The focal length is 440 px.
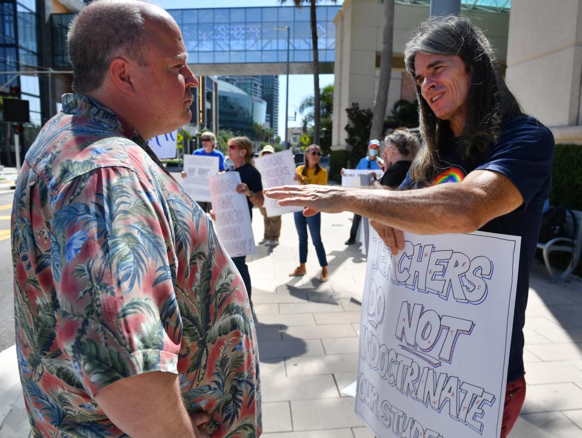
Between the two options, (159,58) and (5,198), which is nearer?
(159,58)

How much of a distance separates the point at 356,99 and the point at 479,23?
568 cm

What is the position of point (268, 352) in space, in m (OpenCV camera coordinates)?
(-0.20, 1.20, 3.89)

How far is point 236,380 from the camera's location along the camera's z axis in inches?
50.2

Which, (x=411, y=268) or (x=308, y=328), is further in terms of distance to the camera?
(x=308, y=328)

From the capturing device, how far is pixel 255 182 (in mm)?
5207

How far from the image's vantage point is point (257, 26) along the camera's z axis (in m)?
32.8

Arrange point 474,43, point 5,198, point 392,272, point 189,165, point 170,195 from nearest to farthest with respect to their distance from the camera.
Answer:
point 170,195, point 474,43, point 392,272, point 189,165, point 5,198

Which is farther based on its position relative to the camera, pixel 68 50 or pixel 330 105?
pixel 330 105

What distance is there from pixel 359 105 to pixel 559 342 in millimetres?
17086

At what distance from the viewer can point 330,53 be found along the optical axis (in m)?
31.4

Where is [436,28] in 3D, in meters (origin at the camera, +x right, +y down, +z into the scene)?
(0.57, -0.74, 1.69)

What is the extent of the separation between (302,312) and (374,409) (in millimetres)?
2905

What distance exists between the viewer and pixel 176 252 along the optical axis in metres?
1.03

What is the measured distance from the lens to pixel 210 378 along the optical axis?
1.22 meters

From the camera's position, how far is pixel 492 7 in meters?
18.2

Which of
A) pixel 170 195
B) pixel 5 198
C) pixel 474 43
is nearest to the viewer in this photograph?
pixel 170 195

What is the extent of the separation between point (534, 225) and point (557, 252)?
5.83 meters

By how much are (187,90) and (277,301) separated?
4.21 metres

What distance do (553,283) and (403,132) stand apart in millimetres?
3050

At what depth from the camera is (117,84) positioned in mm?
1103

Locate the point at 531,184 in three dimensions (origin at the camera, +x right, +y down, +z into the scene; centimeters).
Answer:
(77, -11, 140)

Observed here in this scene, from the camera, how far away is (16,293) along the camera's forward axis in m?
1.12
